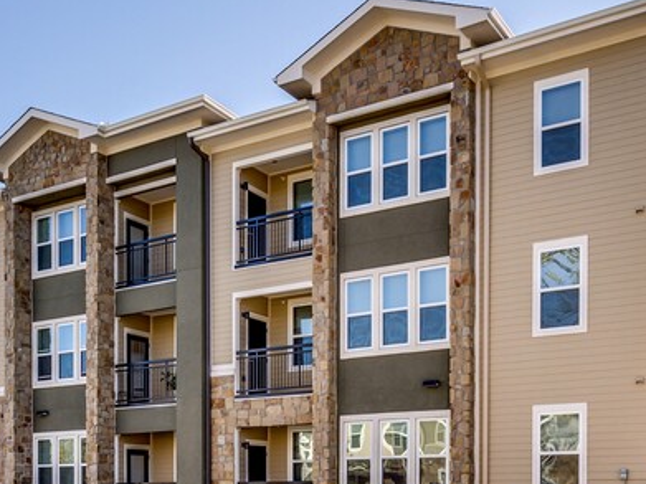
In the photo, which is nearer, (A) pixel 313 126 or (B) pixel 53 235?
(A) pixel 313 126

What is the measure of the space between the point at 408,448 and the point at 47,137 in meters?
13.5

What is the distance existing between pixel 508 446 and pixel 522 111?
242 inches

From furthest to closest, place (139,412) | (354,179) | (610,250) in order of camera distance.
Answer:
(139,412), (354,179), (610,250)

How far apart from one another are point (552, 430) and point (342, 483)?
4629mm

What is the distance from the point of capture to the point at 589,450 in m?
14.9

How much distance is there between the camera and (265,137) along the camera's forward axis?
20485 mm

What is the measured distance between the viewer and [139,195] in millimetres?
23635

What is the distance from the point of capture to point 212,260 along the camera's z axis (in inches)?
832

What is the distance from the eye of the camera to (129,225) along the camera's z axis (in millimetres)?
23905

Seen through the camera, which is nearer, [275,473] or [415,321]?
[415,321]

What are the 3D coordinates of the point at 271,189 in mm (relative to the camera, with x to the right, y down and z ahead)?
(-1296, -1340, 22318)

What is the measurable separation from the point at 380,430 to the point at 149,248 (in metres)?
9.05

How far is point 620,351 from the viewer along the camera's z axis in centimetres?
1487

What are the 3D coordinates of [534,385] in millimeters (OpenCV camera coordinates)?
(3763, 2556, 15666)

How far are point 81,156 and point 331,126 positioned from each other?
8098 millimetres

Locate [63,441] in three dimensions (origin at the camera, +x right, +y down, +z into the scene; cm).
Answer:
(-691, 533, 2373)

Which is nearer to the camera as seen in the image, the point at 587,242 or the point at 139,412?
the point at 587,242

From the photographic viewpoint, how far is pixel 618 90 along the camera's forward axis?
15354mm

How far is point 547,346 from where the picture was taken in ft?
51.2

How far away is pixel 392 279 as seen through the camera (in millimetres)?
17808

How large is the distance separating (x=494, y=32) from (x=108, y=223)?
11.6 meters

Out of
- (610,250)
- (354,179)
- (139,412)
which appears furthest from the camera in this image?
(139,412)
